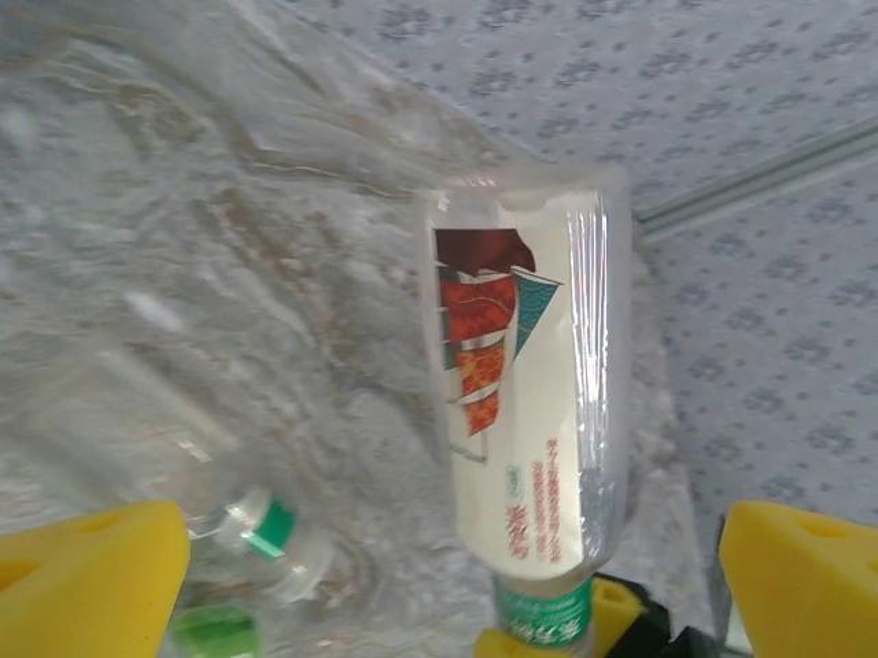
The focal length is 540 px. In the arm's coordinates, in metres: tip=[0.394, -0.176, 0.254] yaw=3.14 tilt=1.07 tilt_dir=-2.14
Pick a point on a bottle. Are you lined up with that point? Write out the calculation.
Bottle: pixel (114, 437)
Going straight down, the gripper lands at: (102, 543)
Error right in the picture ≈ -0.006 m (measured parallel to the ground, though from here the point appears right of the landing spot)
Error up in the picture ≈ 0.049 m
Picture right, in the arm's axes = (cos(yaw), sin(yaw)) = (cos(3.14), sin(3.14)) = (-1.000, 0.002)
Picture up, in the arm's axes = (-sin(yaw), cos(yaw)) = (-0.002, -1.000)
Move = error right * picture right + error up * picture up = -0.006 * (-1.000, 0.002) + 0.049 * (-0.002, -1.000) = (0.006, -0.049) m
New position = tip + move = (0.394, -0.176) + (0.006, -0.049) = (0.400, -0.225) m
Distance to move = sqrt(0.006^2 + (-0.049)^2) = 0.049 m
Lined up (within 0.02 m)? 0.049 >= 0.02, so no
